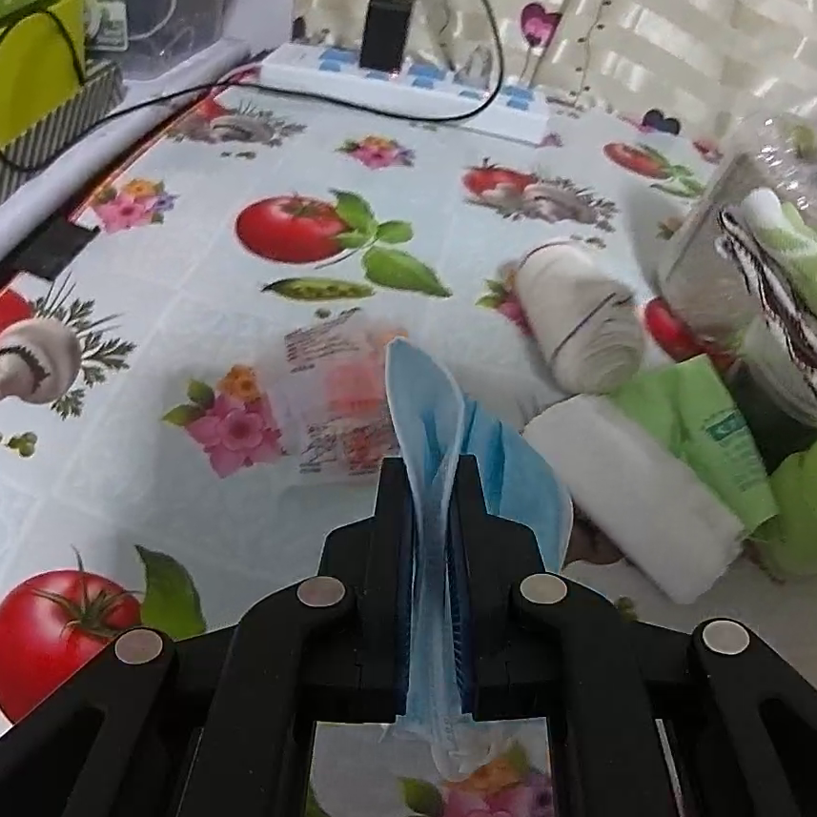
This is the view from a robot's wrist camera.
Operator: In a re-render with exponential distance fog, which would show weaker contrast, the blue face mask or the plastic sachet near x=329, y=401?
Robot: The plastic sachet.
Operator: Assuming identical actual sizes, which would cover fewer pixels: the plastic sachet near x=329, y=401 or the power strip?
Robot: The power strip.
Operator: To get the green packet near x=720, y=430 more centred, should the arm rotate the camera a bit left?
Robot: No.
Operator: In a depth map coloured red for near and blue for far, would the power strip be bluer than the blue face mask?
Robot: Yes.
Operator: In a horizontally flipped copy of this photo, which side of the rolled cream sock near x=582, y=316 would the blue face mask be on: left or right?
Robot: Right.
